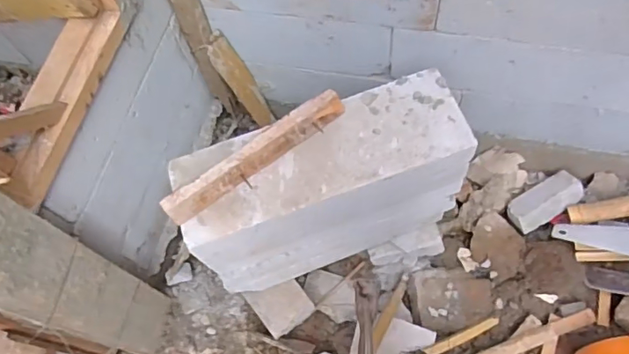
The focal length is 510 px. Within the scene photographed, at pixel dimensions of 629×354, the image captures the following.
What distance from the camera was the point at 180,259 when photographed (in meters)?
1.427

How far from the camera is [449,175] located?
3.527 feet

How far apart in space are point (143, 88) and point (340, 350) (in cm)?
81.9

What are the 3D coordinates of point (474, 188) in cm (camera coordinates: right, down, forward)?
(46.3, 3.4, 150.4)

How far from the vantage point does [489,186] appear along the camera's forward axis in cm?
147.7

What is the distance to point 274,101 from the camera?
1.580 meters

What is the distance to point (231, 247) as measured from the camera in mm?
1060

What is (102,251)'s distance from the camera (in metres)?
1.119

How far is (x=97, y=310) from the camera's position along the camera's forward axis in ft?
3.496

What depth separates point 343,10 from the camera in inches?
44.78

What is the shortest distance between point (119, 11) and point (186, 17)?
0.238m

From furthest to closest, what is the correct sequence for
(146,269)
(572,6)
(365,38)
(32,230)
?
1. (146,269)
2. (365,38)
3. (572,6)
4. (32,230)

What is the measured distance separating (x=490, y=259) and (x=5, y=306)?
3.827 feet

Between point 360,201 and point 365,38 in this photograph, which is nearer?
point 360,201

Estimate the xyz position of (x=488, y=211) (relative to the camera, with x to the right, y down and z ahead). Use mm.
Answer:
(495, 99, 1477)

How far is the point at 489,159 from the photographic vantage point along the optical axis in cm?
152.7

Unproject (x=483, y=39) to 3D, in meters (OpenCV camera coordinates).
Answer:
(0.367, -0.300, 1.132)

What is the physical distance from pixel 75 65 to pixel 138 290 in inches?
21.67

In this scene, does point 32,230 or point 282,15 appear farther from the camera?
point 282,15

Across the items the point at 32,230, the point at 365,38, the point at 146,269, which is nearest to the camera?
the point at 32,230

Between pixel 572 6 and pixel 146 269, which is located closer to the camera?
pixel 572 6

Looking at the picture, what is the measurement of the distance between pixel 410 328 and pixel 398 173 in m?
0.492

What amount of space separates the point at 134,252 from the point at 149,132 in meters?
0.306
